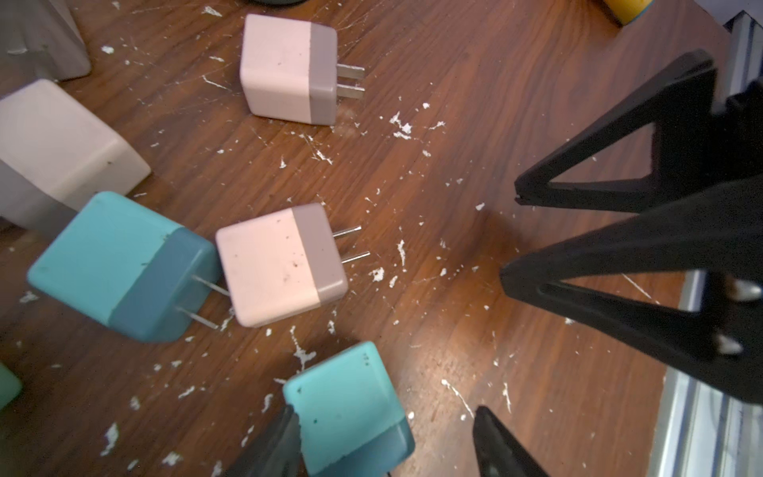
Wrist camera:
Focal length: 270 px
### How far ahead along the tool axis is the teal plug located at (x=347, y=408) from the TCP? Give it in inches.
Approx. 0.2 inches

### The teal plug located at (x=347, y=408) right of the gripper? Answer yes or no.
No

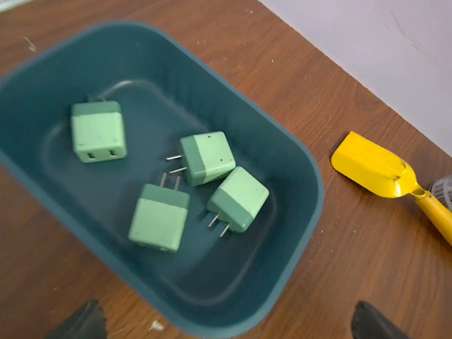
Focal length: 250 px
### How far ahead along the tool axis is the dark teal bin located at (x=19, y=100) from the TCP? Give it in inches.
Approx. 5.1 inches

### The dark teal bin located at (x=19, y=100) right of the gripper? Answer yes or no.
No

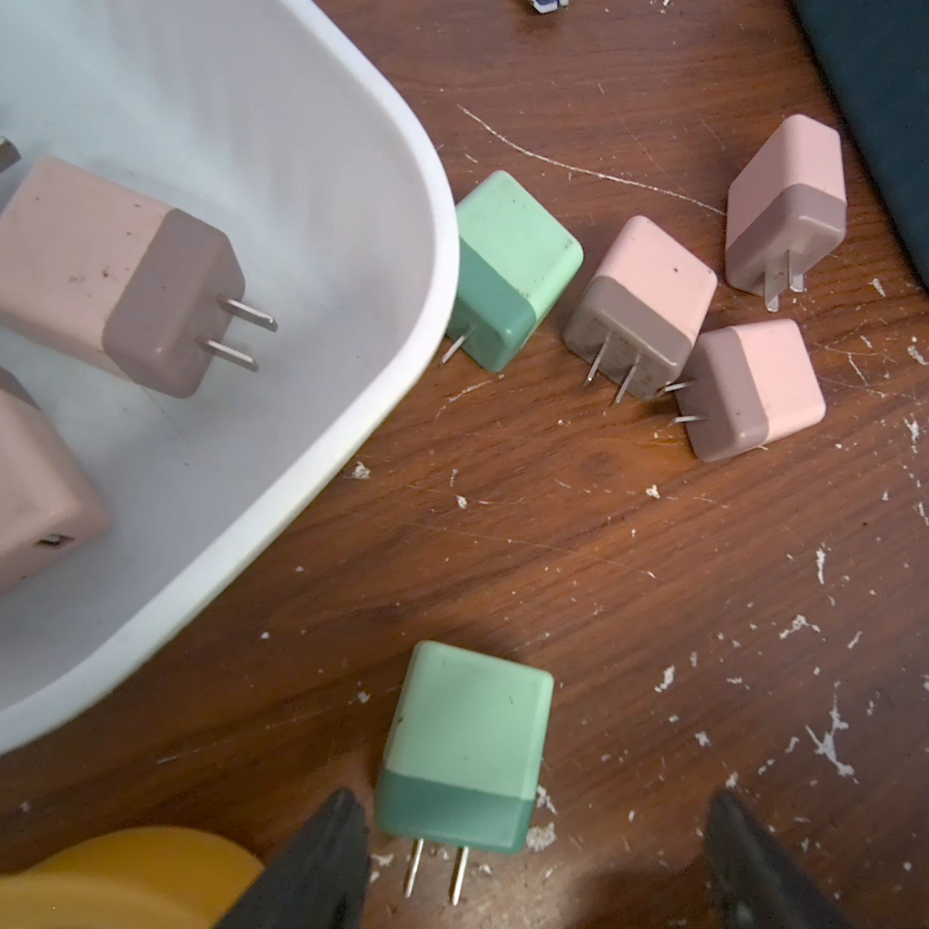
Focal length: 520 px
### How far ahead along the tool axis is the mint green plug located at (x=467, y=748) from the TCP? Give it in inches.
Approx. 1.3 inches

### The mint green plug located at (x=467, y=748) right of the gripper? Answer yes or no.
No

